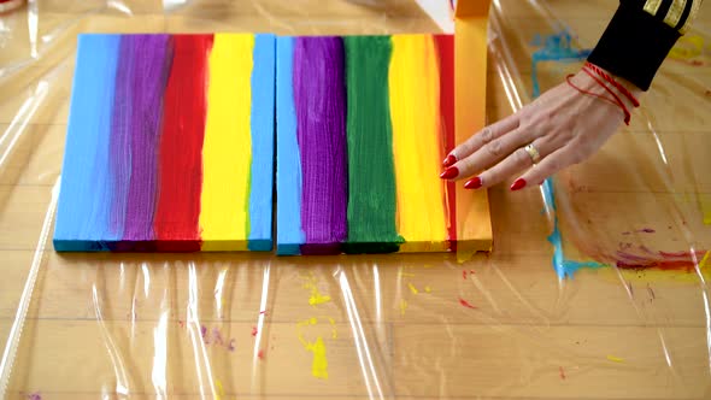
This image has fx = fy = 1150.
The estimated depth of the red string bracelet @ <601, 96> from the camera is 114 cm.
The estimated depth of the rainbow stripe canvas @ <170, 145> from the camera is 118 cm.
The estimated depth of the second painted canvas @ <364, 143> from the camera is 119 cm.
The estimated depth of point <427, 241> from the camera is 114 cm.
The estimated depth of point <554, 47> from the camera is 129 cm.
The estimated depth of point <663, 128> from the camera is 124 cm.
